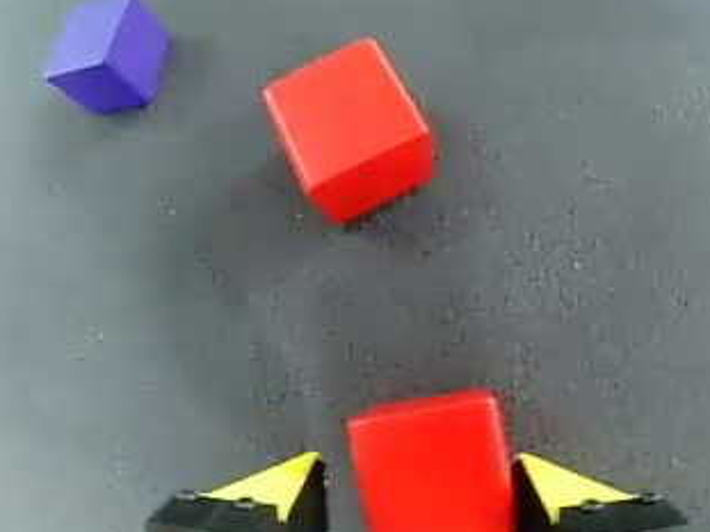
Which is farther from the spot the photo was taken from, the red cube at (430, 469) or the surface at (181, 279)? surface at (181, 279)
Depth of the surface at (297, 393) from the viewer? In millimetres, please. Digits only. 123
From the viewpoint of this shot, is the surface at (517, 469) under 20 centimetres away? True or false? True
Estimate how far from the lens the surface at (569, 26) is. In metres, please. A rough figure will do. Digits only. 0.13
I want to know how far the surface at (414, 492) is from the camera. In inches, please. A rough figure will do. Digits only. 3
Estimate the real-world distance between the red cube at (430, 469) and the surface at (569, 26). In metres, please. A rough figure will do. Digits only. 0.13
